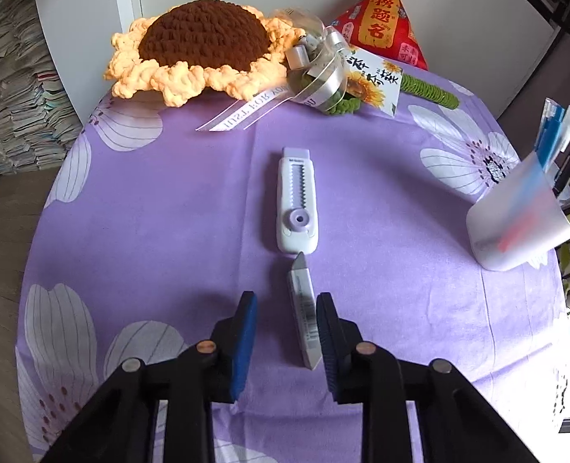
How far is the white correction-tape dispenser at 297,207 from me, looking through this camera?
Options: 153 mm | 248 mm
153 mm
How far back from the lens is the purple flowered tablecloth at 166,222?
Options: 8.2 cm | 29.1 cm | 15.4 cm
15.4 cm
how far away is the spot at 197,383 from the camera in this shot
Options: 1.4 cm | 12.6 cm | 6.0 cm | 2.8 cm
6.0 cm
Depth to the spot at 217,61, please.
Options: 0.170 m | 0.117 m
0.170 m
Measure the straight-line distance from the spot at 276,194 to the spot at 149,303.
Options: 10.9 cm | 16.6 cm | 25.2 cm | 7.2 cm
10.9 cm
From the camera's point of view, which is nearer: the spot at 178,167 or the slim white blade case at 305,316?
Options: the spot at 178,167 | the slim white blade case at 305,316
the slim white blade case at 305,316
